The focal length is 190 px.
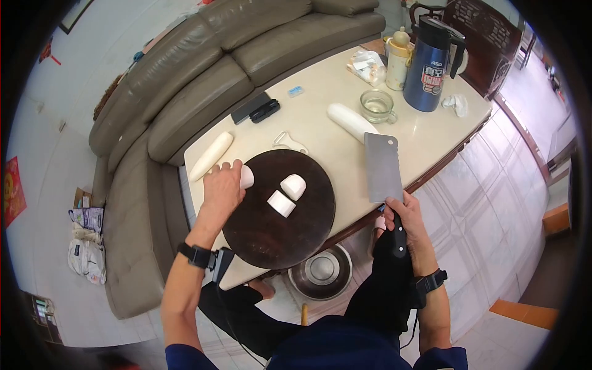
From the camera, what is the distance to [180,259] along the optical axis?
278 mm

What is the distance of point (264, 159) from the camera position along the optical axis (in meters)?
0.518

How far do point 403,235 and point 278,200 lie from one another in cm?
27.7

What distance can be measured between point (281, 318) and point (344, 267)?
428mm

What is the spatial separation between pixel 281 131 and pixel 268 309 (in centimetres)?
88.4

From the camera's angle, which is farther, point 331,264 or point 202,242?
point 331,264

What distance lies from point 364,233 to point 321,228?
0.536 metres

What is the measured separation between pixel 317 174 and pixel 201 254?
31.6 centimetres

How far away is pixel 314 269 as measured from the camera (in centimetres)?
121.6

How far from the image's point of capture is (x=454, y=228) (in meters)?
0.738

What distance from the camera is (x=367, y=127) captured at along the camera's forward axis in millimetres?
451

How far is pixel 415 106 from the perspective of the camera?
18.82 inches

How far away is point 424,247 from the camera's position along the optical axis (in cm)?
29.6

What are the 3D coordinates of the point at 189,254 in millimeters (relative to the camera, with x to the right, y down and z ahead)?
(-181, 102, 281)

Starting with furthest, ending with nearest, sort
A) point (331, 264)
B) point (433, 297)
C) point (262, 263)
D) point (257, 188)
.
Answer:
point (331, 264), point (257, 188), point (262, 263), point (433, 297)

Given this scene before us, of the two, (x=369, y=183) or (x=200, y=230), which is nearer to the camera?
(x=200, y=230)

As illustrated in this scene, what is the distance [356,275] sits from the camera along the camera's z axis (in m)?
0.823

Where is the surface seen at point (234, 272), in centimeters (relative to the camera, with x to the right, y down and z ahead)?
(-17.3, 22.4, 49.8)

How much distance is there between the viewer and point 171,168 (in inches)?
52.08

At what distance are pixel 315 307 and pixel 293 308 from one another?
12.0cm

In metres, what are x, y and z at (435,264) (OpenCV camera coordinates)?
(0.287, 0.141, 0.288)

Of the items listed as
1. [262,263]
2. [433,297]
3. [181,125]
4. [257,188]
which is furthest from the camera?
[181,125]

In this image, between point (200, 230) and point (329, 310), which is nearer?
point (200, 230)
